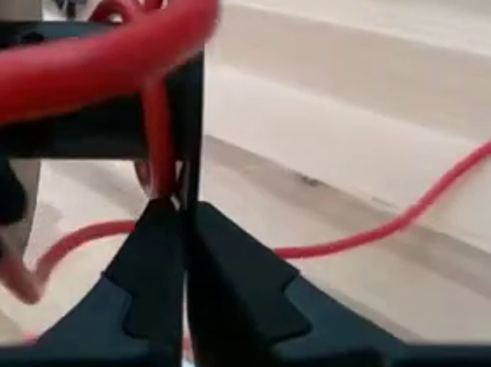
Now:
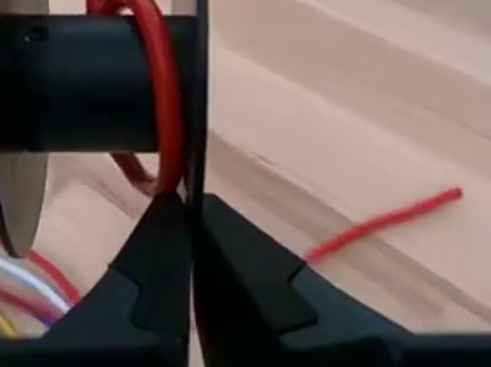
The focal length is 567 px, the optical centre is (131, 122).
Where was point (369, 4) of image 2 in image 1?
[456, 24]
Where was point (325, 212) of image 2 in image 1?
[454, 248]
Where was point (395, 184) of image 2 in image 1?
out of view
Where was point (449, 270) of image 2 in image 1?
out of view
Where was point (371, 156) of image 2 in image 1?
out of view
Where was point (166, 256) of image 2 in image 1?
on the gripper
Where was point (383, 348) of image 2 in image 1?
on the gripper
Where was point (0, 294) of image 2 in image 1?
out of view
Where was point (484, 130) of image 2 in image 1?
out of view
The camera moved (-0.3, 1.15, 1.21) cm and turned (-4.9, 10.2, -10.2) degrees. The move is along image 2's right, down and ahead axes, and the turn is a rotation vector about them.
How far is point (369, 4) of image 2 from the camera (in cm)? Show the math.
Same point in image 1: (456, 24)
Lens distortion: small
Corrected for the turn = (456, 24) rotated by (4.9, -10.2, 10.2) degrees = (352, 31)
Shift in y = 31 − 4 = 27 px
Pixels from centre = 31 − 122 = -91 px
Depth = (focal length × move down − pixels from centre × move ahead) / shift = (567 × 1.15 − (-91) × 1.21) / 27 = (652.05 − (-110.11)) / 27 = 762.16 / 27 = 28.2 cm
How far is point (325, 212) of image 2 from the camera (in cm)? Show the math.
Same point in image 1: (454, 248)
Lens distortion: small
Corrected for the turn = (454, 248) rotated by (4.9, -10.2, 10.2) degrees = (308, 232)
Shift in y = 232 − 212 = 20 px
Pixels from centre = 232 − 122 = 110 px
Depth = (focal length × move down − pixels from centre × move ahead) / shift = (567 × 1.15 − 110 × 1.21) / 20 = (652.05 − 133.1) / 20 = 518.95 / 20 = 25.9 cm
